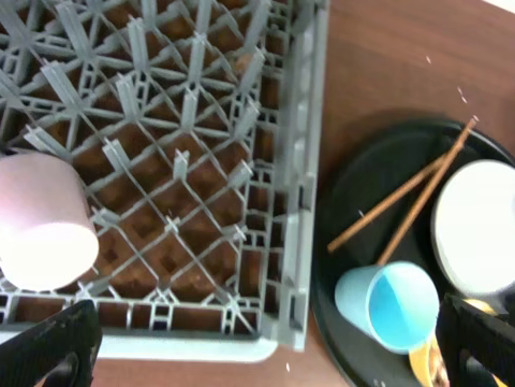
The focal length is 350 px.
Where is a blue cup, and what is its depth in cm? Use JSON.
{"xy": [385, 295], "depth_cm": 36.3}
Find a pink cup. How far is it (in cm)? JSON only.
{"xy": [28, 202], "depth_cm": 23.1}
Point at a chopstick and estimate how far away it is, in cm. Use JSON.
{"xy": [433, 166], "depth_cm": 44.0}
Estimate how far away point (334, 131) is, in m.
0.422
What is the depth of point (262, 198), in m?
0.373
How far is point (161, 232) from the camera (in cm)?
33.7
